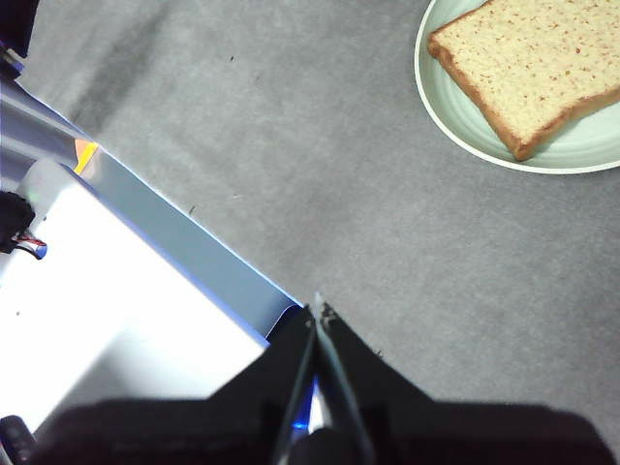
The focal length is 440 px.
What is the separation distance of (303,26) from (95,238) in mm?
285

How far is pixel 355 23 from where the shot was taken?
1.236 feet

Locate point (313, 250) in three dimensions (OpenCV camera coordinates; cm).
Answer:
(-0.3, 1.5, 34.4)

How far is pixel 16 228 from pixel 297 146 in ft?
1.019

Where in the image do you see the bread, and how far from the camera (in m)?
(539, 67), 0.302 m

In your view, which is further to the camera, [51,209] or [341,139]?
[51,209]

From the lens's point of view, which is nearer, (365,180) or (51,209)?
(365,180)

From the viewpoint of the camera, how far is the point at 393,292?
1.023 ft

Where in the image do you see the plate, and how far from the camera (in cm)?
(454, 116), 32.5 cm

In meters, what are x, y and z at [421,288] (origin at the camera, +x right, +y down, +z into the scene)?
(0.073, 0.040, 0.305)

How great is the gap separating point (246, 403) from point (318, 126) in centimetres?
32.6

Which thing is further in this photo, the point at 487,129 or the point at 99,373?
the point at 99,373

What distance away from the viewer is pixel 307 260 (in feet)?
1.129

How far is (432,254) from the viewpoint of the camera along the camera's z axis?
12.10 inches

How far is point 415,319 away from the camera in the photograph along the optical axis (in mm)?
302

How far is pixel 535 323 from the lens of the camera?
0.273 meters

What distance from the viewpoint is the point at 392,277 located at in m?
0.315

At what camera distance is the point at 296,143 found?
0.372m

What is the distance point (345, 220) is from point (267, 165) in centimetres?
9.1
